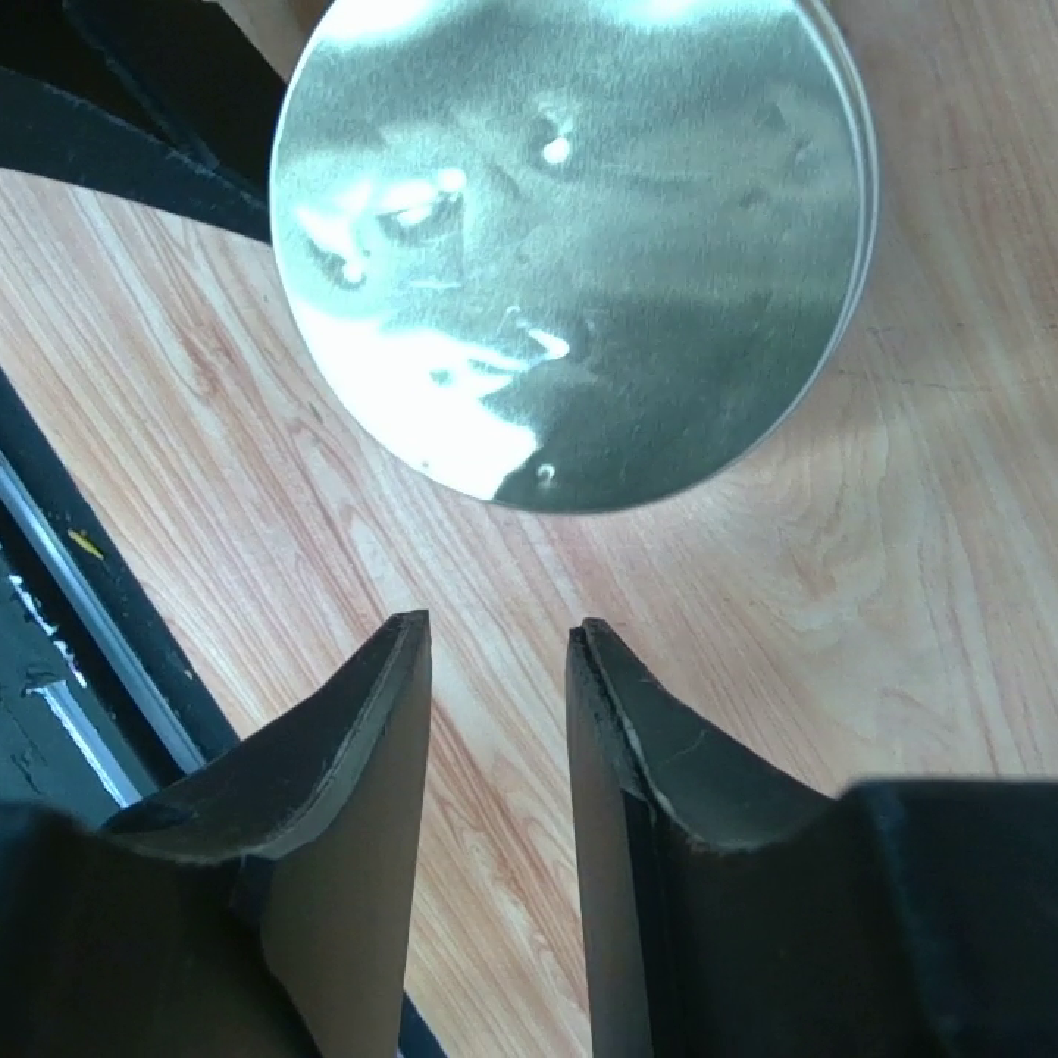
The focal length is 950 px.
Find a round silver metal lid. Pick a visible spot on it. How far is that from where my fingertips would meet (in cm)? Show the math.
Where the fingertips would meet: at (492, 635), depth ~ 14.9 cm
Round silver metal lid: at (576, 166), depth ~ 12.1 cm
Ahead = object depth - fingertip depth = 12.1 - 14.9 = -2.8 cm
Right of the fingertips ~ 1.1 cm
Down from the fingertips ~ -6.3 cm
Distance = sqrt(ahead**2 + right**2 + down**2) = sqrt((-2.8)**2 + 1.1**2 + (-6.3)**2) = 7.0 cm
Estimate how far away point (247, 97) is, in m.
0.163
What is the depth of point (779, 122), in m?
0.112
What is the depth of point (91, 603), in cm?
29.8
